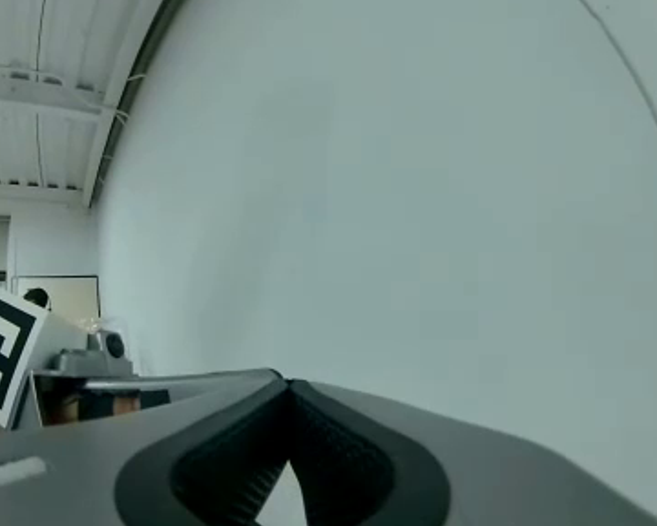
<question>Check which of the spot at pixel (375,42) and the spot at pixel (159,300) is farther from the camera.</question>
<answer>The spot at pixel (159,300).</answer>
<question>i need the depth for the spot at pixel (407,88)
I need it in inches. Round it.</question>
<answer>12 inches.</answer>
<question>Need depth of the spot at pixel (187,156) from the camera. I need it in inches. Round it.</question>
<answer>28 inches.</answer>
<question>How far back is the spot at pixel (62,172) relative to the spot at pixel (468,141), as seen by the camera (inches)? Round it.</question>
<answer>77 inches.</answer>
